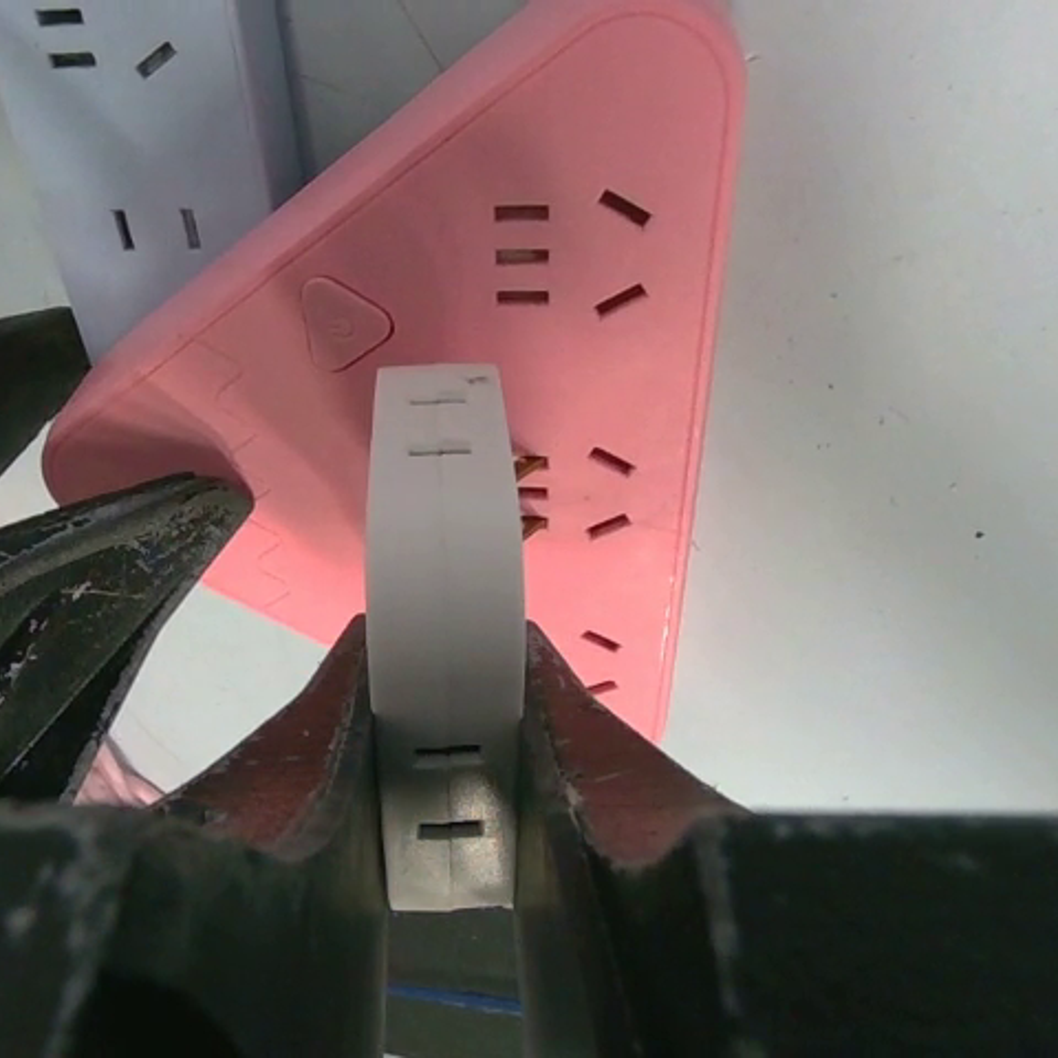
If the gripper were directly over the flat white plug but should be over the pale lilac power strip, which way should it shift to correct the error, right or left?
Left.
Sorting objects by depth in ascending order, with depth measured from the camera, which comes first, the flat white plug or the pale lilac power strip?
The flat white plug.
Suppose a half-photo thumbnail must exclude the pale lilac power strip. Which half, left or right, should it show?
Right.
